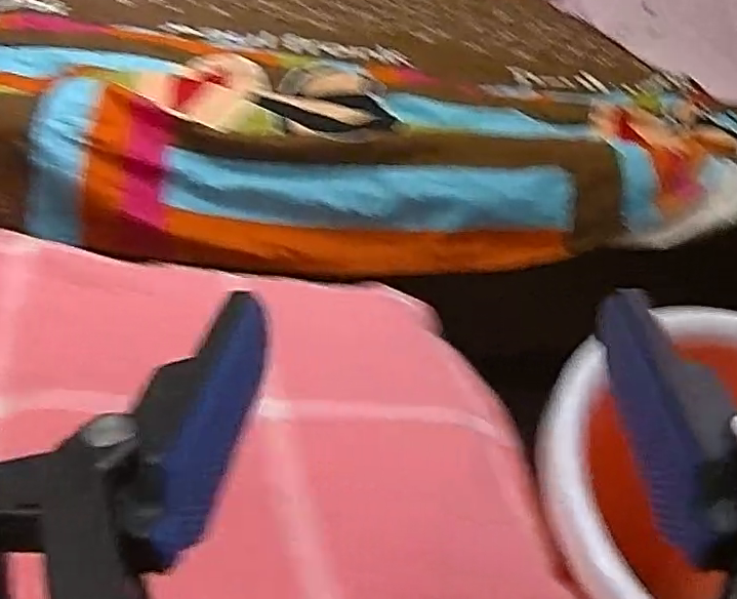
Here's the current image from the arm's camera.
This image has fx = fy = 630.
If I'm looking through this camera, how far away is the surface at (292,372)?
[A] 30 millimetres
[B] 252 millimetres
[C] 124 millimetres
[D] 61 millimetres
B

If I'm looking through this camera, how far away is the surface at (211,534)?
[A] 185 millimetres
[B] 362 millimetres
A

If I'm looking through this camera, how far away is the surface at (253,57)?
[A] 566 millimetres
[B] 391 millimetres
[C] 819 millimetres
C

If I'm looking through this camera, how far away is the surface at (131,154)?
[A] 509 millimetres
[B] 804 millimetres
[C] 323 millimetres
A

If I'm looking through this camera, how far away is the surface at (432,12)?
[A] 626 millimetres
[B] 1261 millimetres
B

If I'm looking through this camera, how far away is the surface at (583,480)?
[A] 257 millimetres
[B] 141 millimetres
A

